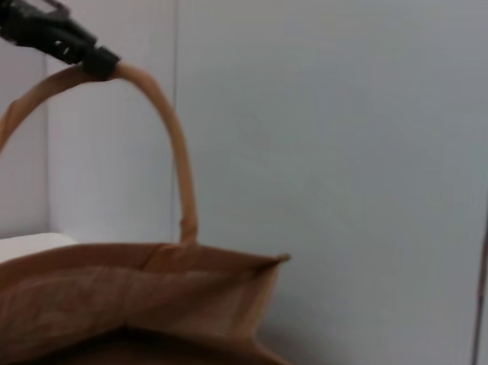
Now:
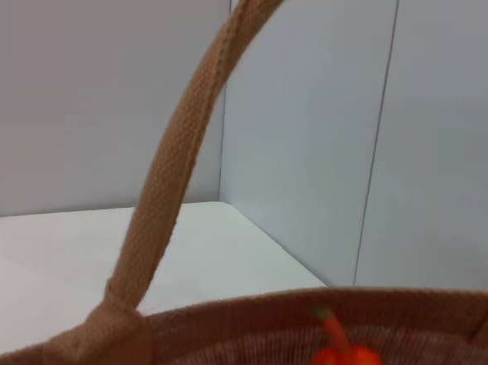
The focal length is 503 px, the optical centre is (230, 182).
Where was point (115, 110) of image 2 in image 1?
out of view
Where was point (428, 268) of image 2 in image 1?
[217, 241]
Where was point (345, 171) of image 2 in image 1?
[152, 179]
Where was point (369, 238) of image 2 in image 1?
[175, 230]
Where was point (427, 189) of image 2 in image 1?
[210, 179]
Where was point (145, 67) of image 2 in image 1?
out of view
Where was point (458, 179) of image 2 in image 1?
[228, 167]
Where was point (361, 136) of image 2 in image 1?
[162, 148]
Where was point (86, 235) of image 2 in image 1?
out of view
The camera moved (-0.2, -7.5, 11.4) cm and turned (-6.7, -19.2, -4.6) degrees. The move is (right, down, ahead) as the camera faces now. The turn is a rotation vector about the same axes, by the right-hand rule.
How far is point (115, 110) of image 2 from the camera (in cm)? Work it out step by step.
Same point in image 1: out of view, so can't triangulate
Depth by eye ≈ 82.3 cm
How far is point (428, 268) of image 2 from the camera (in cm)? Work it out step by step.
Same point in image 1: (217, 241)
Lens distortion: small
Corrected for the turn = (217, 241) rotated by (6.7, 19.2, 4.6) degrees = (388, 189)
Parallax in y = 189 − 268 = -79 px
Pixels from centre = 189 − 182 = 7 px
Depth = (focal length × move down − pixels from centre × move ahead) ÷ parallax = (503 × (-7.5) − 7 × 11.4) ÷ (-79) = (-3772.5 − 79.8) ÷ (-79) = -3852.3 ÷ (-79) = 48.8 cm
